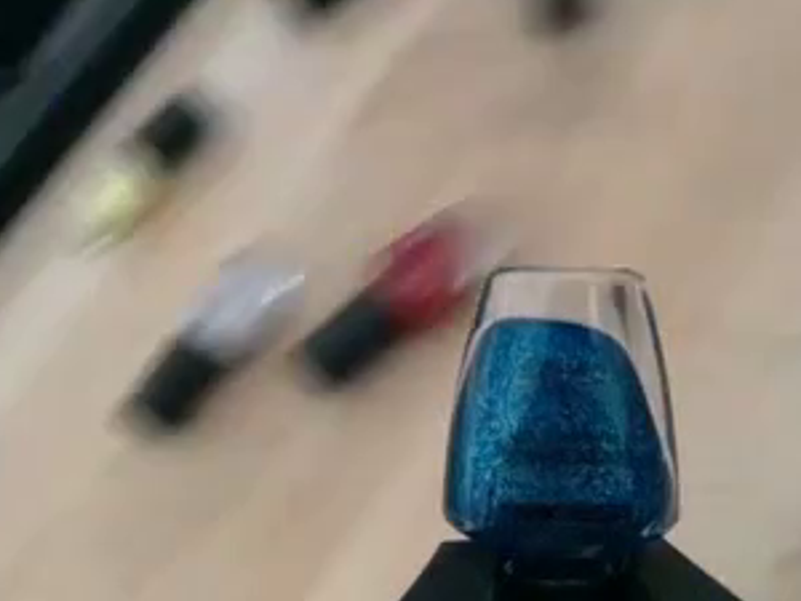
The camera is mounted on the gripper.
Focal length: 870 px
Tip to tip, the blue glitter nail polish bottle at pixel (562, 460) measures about 3.4 centimetres.
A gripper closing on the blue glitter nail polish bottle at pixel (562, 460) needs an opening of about 2.3 centimetres.
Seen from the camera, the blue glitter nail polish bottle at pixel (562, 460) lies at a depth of 8.9 centimetres.
